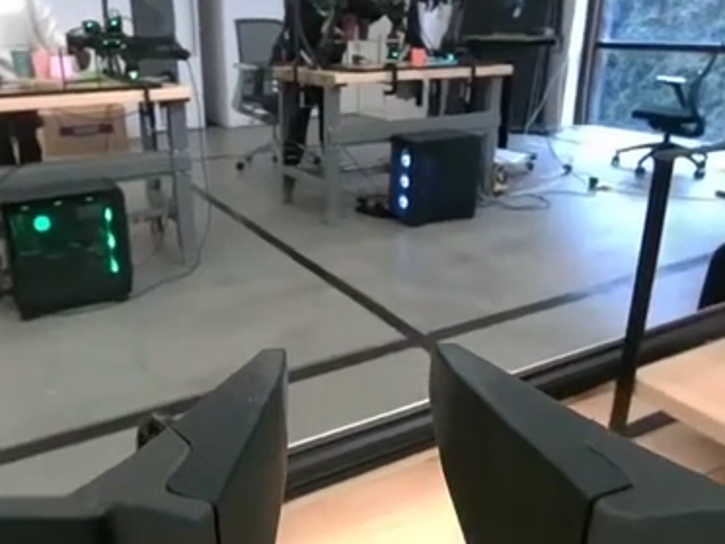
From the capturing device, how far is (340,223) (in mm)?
3494

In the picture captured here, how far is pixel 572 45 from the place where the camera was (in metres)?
5.11

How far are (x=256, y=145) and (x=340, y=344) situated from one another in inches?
129.86

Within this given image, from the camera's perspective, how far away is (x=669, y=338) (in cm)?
50.8

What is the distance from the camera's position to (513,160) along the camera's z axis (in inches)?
168.84

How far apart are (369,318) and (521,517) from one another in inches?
92.84

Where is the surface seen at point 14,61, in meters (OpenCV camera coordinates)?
(-1.458, -0.883, 2.487)

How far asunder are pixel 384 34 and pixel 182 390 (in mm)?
2421

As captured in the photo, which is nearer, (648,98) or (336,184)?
(336,184)

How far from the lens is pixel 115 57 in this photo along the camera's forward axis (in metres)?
2.59

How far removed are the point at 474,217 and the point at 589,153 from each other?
189.4cm

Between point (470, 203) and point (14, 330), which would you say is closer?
point (14, 330)

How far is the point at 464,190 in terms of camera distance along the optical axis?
3.52 meters

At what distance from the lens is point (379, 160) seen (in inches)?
148.45

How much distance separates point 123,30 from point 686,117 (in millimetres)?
3922

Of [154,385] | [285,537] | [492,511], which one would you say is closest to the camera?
[492,511]

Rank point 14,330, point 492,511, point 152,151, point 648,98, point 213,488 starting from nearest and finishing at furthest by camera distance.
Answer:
1. point 213,488
2. point 492,511
3. point 14,330
4. point 152,151
5. point 648,98

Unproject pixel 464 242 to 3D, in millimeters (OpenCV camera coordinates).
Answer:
(504, -149, 3253)

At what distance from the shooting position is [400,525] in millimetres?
343

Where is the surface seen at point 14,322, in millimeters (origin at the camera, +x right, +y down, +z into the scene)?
(-1362, 199, 2342)

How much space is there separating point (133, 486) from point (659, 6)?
5504mm

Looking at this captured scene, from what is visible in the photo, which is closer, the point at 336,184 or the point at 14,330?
the point at 14,330

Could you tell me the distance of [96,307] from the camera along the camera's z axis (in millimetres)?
2471
